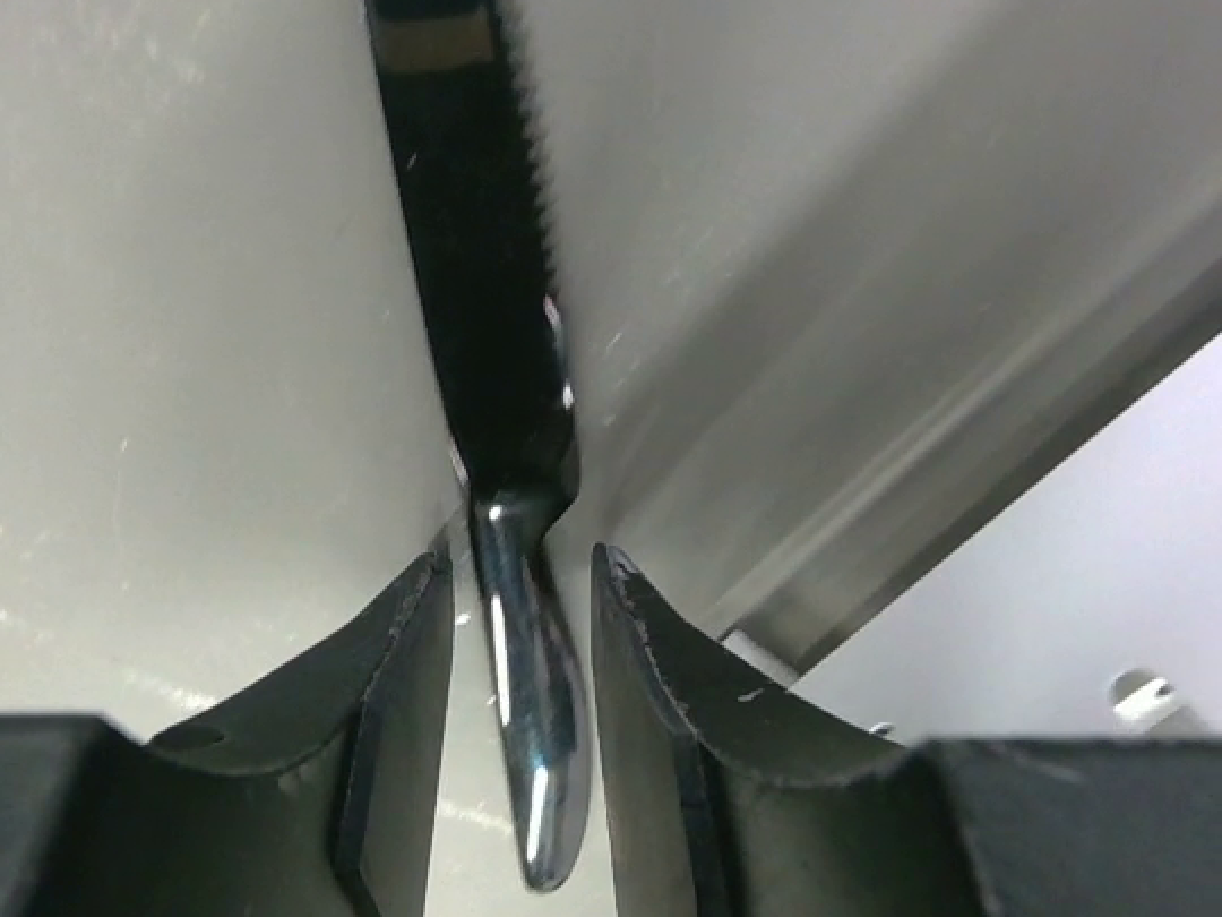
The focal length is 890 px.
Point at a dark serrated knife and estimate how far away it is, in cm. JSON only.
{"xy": [455, 105], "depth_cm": 11.1}
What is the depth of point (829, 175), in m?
0.122
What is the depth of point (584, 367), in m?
0.133
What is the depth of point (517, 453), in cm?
13.7
